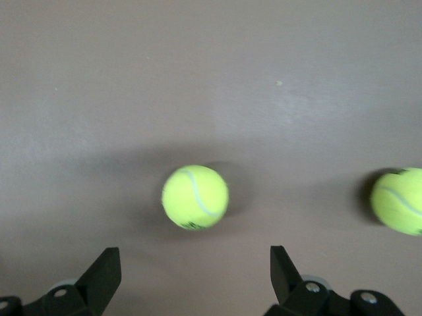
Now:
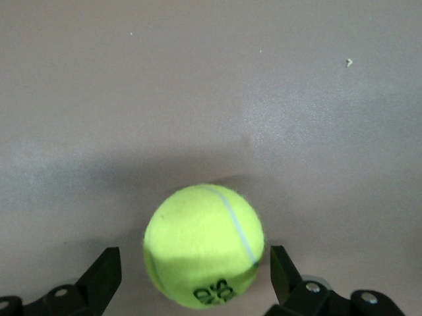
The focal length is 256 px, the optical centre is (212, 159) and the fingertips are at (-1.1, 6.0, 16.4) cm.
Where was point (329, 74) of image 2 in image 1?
[266, 89]
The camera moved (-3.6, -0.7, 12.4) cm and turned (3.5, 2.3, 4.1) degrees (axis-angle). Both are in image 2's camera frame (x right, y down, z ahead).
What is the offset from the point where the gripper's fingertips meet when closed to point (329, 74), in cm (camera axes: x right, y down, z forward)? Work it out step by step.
In image 1: (266, 89)
Lens distortion: small
Corrected for the turn = (266, 89) rotated by (-3.5, -2.3, -4.1) degrees = (250, 103)
Parallax in x = 250 - 329 = -79 px
Pixels from centre = 250 - 212 = 38 px
Depth = (focal length * move right - pixels from centre * move ahead) / parallax = (256 * (-3.6) - 38 * 12.4) / (-79) = (-921.6 - 471.2) / (-79) = -1392.8 / (-79) = 17.6 cm
Right of the camera = (x - centre x) * depth / focal length = (329 - 212) * 17.6 / 256 = 8.0 cm
Down from the camera = (y - centre y) * depth / focal length = (74 - 159) * 17.6 / 256 = -5.8 cm
From the fingertips = (right, down, depth) - fingertips = (8.0, -5.8, 17.6) - (-1.1, 6.0, 16.4) = (9.1, -11.8, 1.2) cm
Would closing now pinch that exact spot? no
